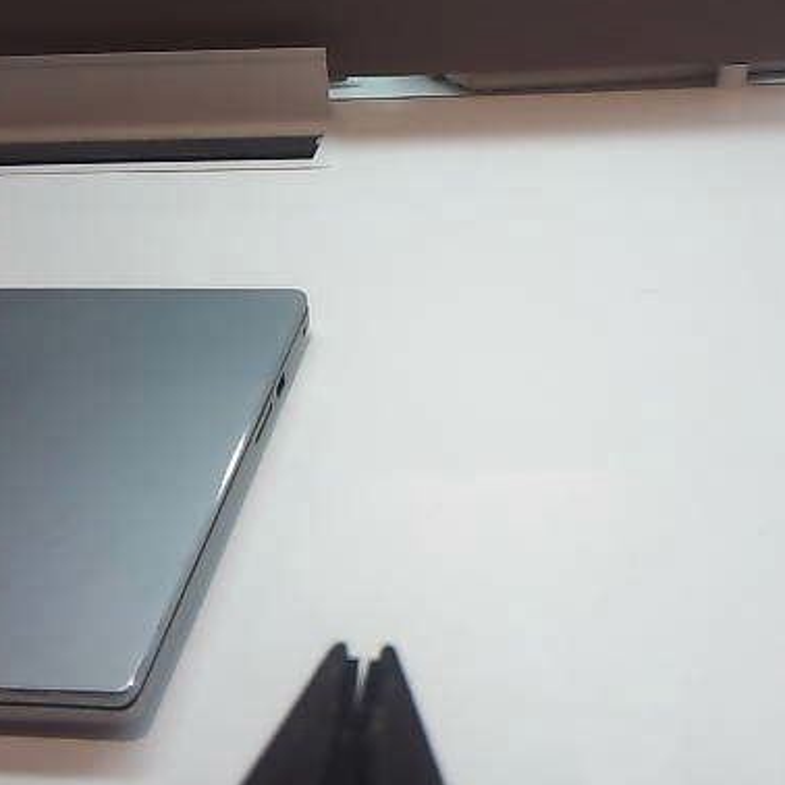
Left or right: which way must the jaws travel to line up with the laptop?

Left.

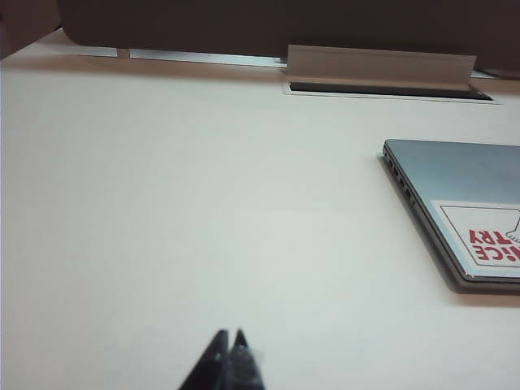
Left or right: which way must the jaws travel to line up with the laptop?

Right.

